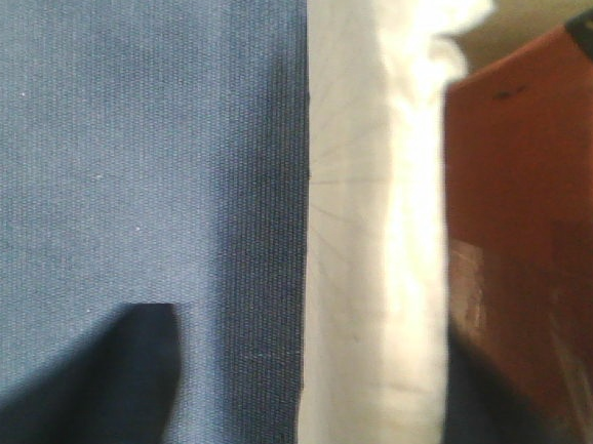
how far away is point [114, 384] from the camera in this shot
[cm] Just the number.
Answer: 9
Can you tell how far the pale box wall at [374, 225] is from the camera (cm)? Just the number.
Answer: 8
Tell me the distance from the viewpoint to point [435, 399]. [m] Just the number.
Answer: 0.08
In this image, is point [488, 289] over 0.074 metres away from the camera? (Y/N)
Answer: Y
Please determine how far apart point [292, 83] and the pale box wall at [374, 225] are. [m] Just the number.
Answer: 0.17
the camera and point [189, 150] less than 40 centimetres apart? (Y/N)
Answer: Y
